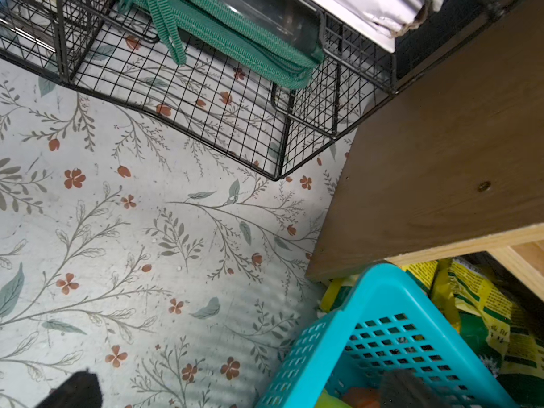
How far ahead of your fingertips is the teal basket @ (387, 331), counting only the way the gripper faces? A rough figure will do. around 12 centimetres
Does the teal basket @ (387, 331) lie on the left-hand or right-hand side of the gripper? right
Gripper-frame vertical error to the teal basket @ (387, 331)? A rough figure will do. 10 centimetres down
